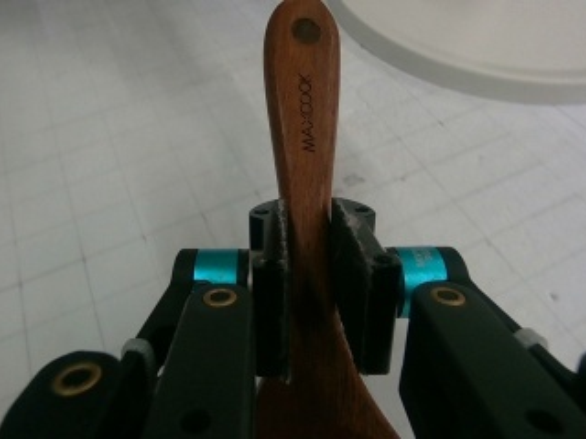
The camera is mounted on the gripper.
- depth check: pixel column 330, row 211 beyond pixel column 425, row 165?
- No.
- Does pixel column 381, row 317 or pixel column 233, row 22 sit farther from the camera?
- Pixel column 233, row 22.
- So how far is pixel column 233, row 22 from pixel column 354, row 66?
- 8.0 cm.
